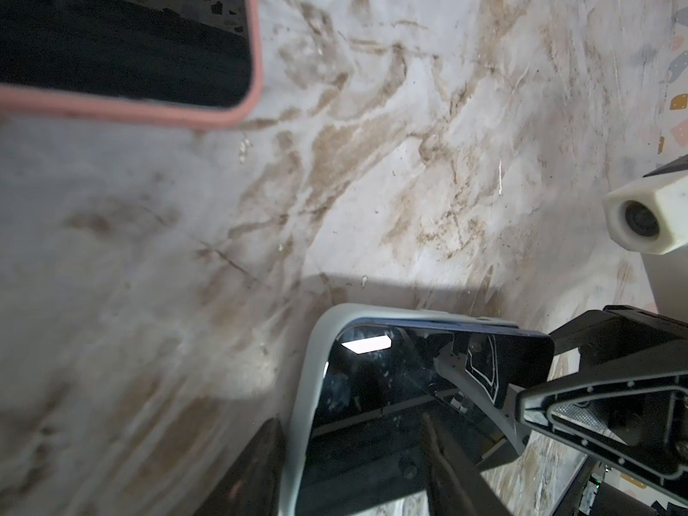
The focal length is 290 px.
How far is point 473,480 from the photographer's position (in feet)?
0.208

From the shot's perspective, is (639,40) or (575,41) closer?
(575,41)

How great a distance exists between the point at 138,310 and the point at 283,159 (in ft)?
0.177

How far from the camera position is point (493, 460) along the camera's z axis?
142 millimetres

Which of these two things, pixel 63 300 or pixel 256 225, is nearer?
pixel 63 300

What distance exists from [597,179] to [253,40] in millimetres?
330

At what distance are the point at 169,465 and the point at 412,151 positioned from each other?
5.06 inches

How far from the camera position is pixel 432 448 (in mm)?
76

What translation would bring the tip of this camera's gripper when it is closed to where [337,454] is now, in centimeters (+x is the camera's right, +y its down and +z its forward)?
(-0.4, 0.8, 0.5)

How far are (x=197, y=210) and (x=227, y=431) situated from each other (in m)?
0.061

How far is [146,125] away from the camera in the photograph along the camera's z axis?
7.0cm

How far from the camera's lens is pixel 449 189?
0.139 m

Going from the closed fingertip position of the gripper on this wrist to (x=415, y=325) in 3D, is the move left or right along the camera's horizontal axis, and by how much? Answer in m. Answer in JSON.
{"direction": "right", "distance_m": 0.025}

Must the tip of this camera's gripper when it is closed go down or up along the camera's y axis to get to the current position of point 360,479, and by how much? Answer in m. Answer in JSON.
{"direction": "down", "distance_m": 0.020}

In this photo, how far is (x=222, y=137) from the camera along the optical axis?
8.0 cm

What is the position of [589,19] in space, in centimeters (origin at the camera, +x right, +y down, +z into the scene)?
(18.5, -16.8, 22.2)

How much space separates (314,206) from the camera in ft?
0.320

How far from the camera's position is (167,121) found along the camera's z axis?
0.215 ft

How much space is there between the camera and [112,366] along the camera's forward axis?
69mm

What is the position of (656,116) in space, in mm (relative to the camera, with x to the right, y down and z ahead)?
(434, -183, 400)

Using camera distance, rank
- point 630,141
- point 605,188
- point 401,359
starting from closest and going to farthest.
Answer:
point 401,359
point 605,188
point 630,141

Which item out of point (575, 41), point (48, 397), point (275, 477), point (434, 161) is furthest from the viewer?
point (575, 41)

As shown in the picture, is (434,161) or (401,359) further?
(434,161)

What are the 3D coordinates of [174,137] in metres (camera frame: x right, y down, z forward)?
(-0.041, -0.027, 0.074)

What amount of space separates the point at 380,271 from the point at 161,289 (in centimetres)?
7.5

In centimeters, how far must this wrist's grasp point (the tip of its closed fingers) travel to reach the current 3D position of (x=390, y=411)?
2.1

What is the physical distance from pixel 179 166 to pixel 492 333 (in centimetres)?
13.5
